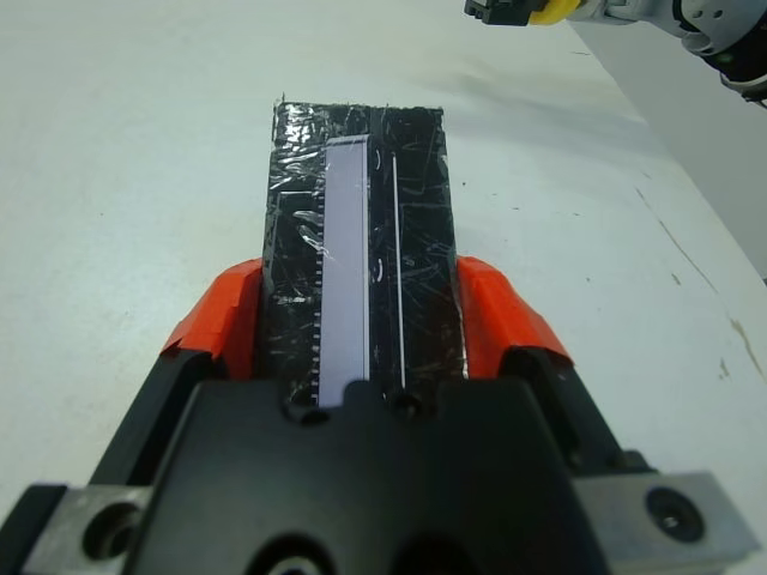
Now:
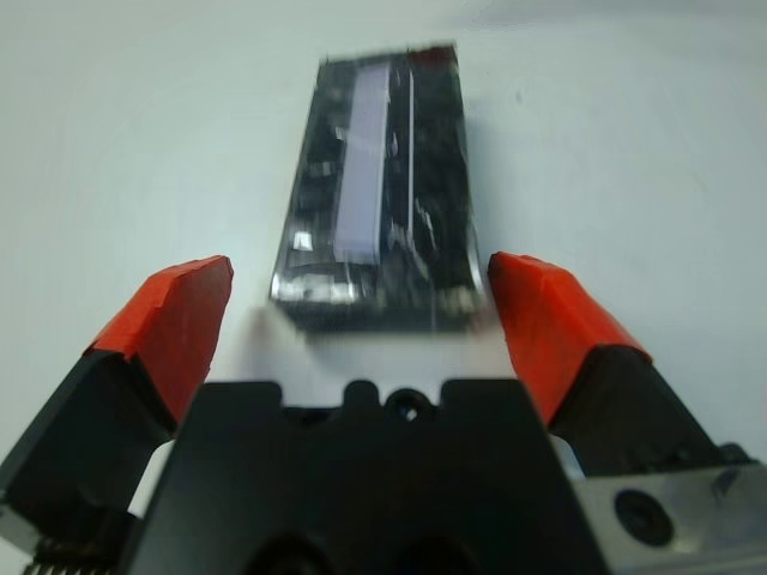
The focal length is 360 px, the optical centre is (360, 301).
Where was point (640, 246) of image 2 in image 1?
hidden
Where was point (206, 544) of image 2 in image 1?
on the gripper
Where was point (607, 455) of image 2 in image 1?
on the gripper
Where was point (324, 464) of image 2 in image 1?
on the gripper
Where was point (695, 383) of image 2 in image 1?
hidden
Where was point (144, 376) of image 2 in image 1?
on the gripper
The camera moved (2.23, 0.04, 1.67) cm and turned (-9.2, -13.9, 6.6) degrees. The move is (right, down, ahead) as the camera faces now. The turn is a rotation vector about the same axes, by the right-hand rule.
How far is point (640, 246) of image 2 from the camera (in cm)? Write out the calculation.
In image 1: hidden, so can't triangulate
Estimated depth ≈ 12.4 cm
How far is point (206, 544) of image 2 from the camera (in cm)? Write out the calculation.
In image 1: it moves with the camera, so can't triangulate
Estimated depth ≈ 4.1 cm
